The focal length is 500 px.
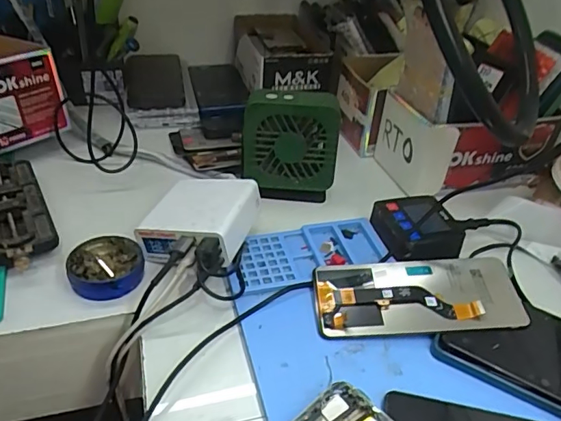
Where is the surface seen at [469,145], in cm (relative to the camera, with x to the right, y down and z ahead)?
(20.5, -7.1, 54.5)

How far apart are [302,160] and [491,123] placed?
0.590 ft

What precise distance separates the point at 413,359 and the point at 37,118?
17.98 inches

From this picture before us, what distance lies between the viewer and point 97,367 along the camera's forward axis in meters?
0.435

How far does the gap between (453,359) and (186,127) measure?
16.97 inches

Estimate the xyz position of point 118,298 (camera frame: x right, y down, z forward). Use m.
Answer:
(-0.133, 0.072, 0.412)

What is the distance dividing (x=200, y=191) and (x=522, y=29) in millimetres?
356

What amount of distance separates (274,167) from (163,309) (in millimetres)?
195

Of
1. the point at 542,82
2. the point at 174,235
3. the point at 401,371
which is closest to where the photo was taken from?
the point at 401,371

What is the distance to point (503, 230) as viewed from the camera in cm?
50.7

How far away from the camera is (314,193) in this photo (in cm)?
53.4

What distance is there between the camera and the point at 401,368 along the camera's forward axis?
1.231ft

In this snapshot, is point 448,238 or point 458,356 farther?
point 448,238

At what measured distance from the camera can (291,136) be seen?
499 millimetres

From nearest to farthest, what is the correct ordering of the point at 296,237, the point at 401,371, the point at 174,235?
the point at 401,371 → the point at 174,235 → the point at 296,237

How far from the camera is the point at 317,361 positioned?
0.371 meters

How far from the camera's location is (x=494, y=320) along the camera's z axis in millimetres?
394

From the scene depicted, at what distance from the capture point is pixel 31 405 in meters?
0.435

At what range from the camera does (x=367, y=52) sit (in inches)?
26.37

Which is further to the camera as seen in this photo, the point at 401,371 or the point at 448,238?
the point at 448,238

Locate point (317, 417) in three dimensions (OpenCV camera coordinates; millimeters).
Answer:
(23, 131, 316)

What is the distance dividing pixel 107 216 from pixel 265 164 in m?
0.190

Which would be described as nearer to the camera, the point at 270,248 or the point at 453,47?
the point at 453,47
